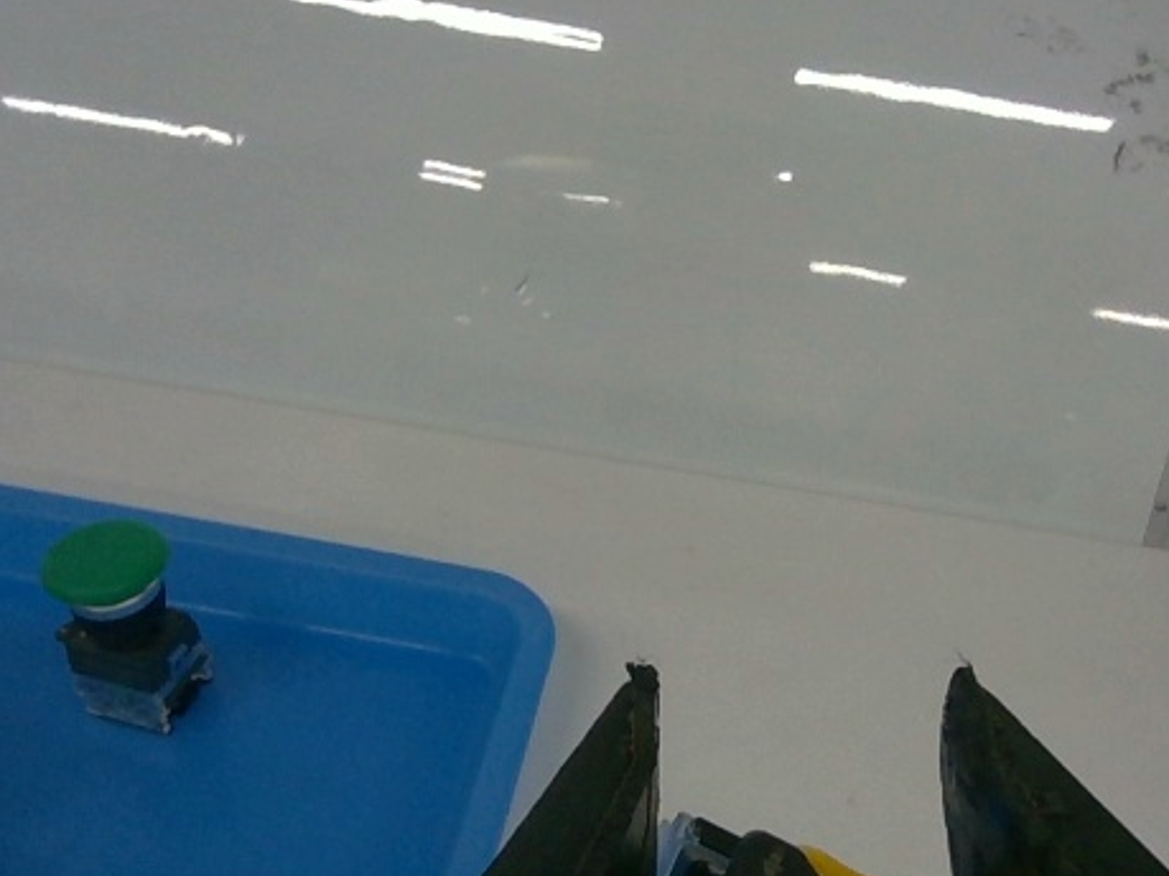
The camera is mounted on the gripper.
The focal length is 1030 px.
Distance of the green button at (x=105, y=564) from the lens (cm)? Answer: 33.8
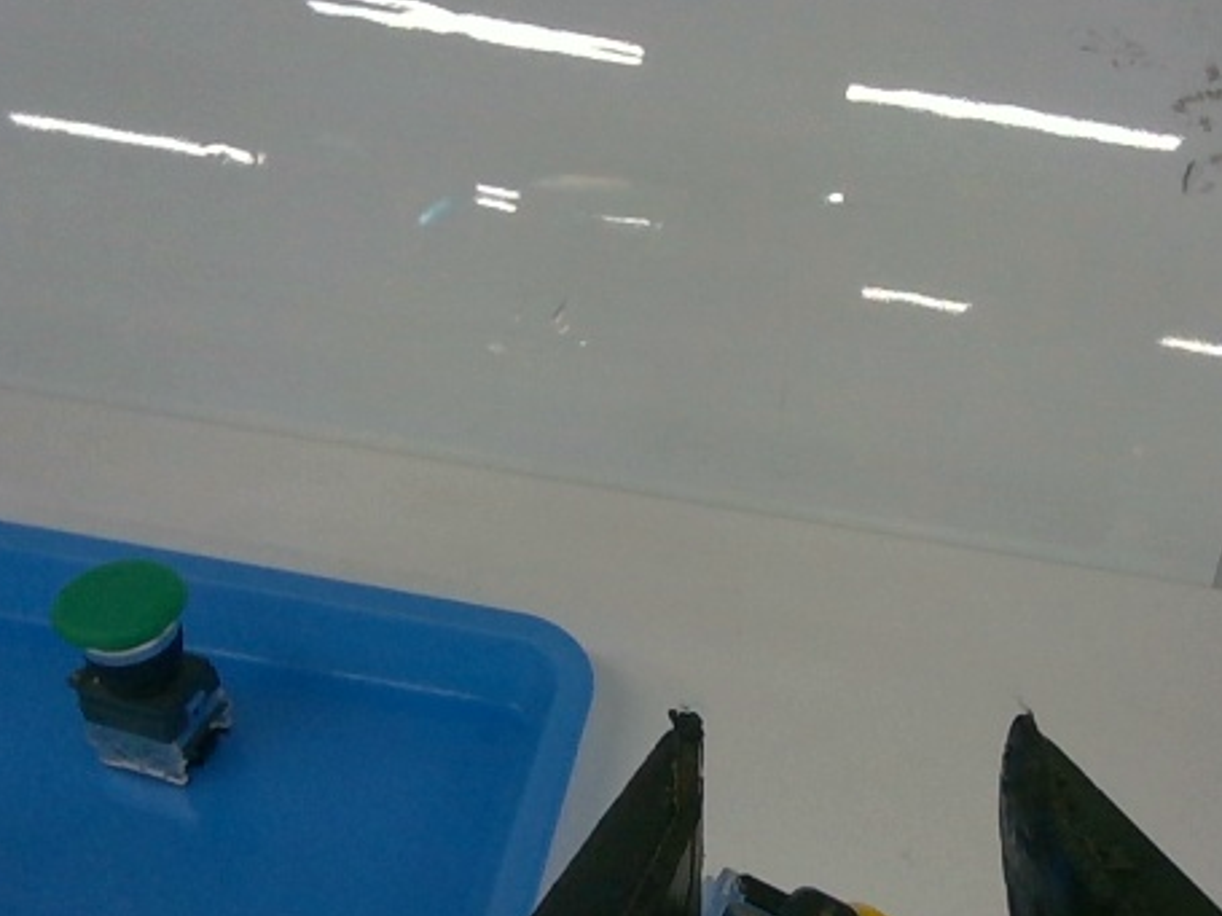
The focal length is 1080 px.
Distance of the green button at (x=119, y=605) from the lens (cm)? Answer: 33.8
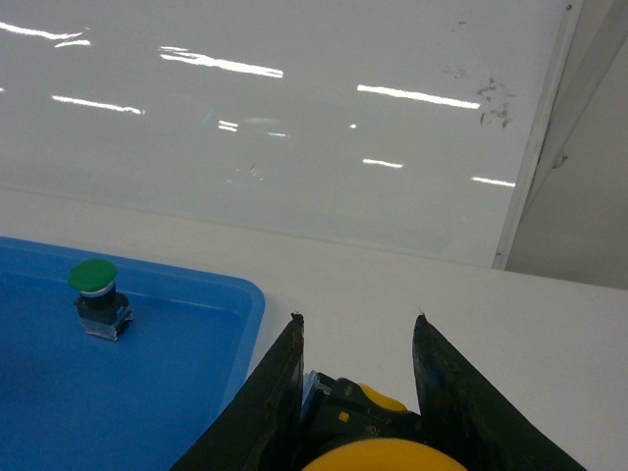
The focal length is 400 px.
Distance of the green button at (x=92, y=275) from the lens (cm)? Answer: 33.9
